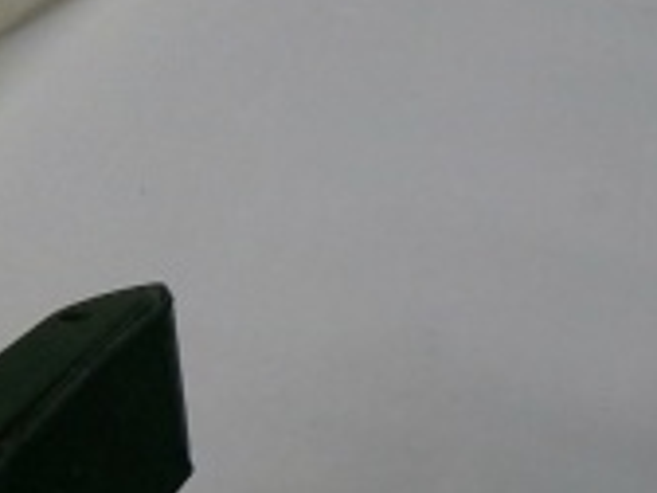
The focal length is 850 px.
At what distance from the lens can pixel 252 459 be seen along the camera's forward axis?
168mm

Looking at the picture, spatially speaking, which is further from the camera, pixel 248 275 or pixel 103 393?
pixel 248 275

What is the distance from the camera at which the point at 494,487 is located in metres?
0.153

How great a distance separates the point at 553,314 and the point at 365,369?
4.1 cm

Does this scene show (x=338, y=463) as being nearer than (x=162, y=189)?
Yes

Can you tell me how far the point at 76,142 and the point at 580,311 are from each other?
0.144 m

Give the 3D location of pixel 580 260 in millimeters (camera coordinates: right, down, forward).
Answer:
(56, 3, 182)

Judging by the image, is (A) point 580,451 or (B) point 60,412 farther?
(A) point 580,451

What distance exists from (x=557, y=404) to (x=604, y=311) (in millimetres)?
25

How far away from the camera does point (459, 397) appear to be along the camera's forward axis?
0.547 ft

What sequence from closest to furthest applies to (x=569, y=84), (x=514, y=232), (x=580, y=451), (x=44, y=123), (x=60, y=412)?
(x=60, y=412)
(x=580, y=451)
(x=514, y=232)
(x=569, y=84)
(x=44, y=123)

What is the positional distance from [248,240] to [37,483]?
0.137 m

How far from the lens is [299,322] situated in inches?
7.39

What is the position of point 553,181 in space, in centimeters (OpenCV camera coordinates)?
(5.4, -1.6, 19.9)

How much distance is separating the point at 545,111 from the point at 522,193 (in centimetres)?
3.0

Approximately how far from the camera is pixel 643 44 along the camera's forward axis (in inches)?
8.88

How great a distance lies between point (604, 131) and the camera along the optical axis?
207mm

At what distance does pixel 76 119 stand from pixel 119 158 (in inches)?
0.95

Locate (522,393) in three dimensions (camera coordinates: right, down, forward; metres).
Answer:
(0.038, 0.029, 0.164)

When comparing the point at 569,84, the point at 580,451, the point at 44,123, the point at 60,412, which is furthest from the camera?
the point at 44,123

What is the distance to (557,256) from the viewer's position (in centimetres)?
18.4

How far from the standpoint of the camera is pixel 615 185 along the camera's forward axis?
0.638ft

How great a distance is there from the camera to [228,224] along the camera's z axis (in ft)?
0.695
